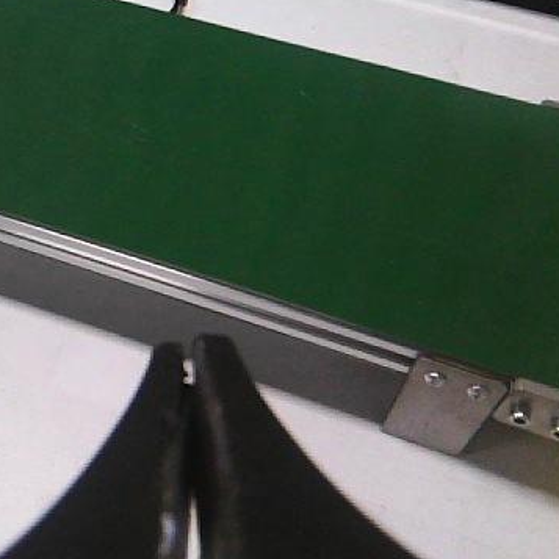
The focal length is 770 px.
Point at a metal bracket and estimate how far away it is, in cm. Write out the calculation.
Location: (445, 400)
Opposite edges: (404, 385), (481, 424)
Apparent span = √((481 - 404)² + (424 - 385)²) = 86 px
Real span ≈ 3.4 cm
Distance from the camera = focal length × real span / apparent span = 770 × 3.4 / 86 = 30.4 cm
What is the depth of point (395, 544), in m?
0.067
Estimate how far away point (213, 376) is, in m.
0.100
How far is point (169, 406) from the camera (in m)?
0.092
